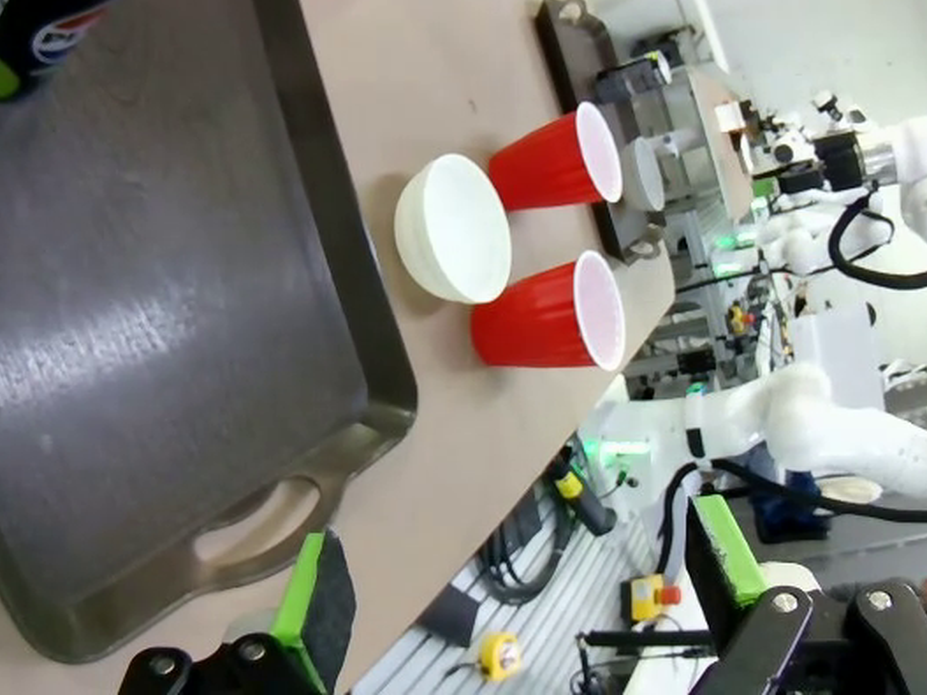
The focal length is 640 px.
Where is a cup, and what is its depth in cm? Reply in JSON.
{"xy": [562, 317], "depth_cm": 47.8}
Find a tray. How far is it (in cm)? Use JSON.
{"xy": [162, 333], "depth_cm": 28.4}
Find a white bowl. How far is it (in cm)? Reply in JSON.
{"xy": [451, 224], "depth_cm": 46.6}
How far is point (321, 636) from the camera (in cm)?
10.4
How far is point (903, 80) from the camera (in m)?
3.525
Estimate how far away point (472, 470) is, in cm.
49.2
